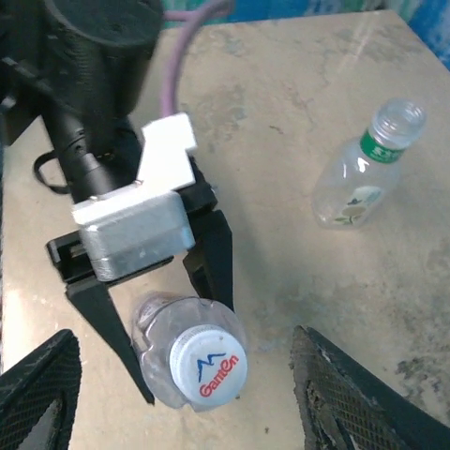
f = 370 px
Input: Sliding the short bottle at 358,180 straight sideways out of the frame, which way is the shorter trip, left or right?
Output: right
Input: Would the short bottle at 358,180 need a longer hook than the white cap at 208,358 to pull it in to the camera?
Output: yes
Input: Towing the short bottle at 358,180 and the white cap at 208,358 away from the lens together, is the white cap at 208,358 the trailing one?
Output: yes
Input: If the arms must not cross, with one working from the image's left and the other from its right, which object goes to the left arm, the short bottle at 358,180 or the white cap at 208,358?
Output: the white cap
